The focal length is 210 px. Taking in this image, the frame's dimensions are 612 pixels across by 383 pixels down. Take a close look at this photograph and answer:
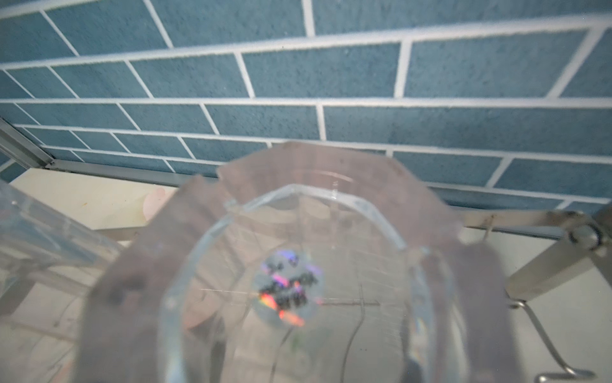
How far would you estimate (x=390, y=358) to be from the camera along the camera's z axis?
144mm

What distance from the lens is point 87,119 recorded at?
0.29 m

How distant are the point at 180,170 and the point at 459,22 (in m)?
0.35

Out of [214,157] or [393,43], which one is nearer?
[393,43]

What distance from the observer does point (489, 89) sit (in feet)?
0.47

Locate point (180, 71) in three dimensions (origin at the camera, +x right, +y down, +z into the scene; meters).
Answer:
(-0.121, -0.112, 0.200)

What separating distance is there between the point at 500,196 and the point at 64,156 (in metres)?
0.67

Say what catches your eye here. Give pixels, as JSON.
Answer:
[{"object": "small clear faceted tumbler", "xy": [287, 291]}]

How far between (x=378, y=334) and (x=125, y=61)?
317mm

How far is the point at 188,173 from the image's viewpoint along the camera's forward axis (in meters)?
0.33

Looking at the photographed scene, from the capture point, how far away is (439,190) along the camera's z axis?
21.9 centimetres

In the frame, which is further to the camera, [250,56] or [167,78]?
[167,78]

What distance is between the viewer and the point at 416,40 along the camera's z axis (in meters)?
0.14

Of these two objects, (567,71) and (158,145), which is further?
(158,145)

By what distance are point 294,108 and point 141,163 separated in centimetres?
29.9

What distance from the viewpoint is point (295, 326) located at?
0.522 ft

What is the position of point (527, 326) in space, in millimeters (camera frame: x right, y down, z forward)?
(143, 78, 142)

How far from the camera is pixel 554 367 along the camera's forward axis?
0.13m
